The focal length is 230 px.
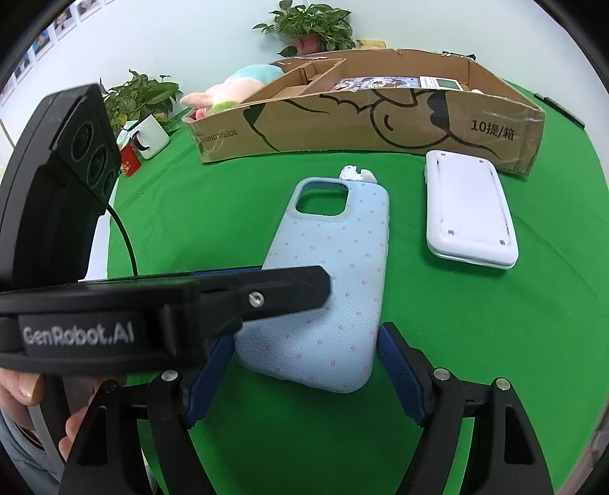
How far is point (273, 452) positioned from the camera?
0.390 feet

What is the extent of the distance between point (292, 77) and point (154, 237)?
0.368 m

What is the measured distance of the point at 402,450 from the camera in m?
0.100

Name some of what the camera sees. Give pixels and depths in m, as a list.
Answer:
- white mug [150, 137]: 0.503 m
- plush toy [236, 88]: 0.279 m
- long cardboard box [380, 118]: 0.209 m

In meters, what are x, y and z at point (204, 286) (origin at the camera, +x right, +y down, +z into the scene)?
(-0.032, 0.008, 0.070)

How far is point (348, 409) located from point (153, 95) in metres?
1.040

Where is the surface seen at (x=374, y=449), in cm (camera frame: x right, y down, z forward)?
(4.2, 11.3, 10.5)

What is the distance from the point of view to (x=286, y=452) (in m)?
0.117

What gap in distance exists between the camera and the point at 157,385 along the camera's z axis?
0.213 ft

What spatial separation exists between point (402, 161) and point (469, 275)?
15.1 cm

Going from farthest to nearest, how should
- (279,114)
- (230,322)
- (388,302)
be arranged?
(279,114) > (388,302) > (230,322)

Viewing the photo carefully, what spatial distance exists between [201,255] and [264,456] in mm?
198

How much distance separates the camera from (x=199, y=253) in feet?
0.770

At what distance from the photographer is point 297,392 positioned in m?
0.138

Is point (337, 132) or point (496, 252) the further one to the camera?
point (337, 132)

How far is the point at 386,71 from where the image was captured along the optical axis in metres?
0.341

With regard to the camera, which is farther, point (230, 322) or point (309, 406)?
point (309, 406)

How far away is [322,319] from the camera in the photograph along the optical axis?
12.6 centimetres
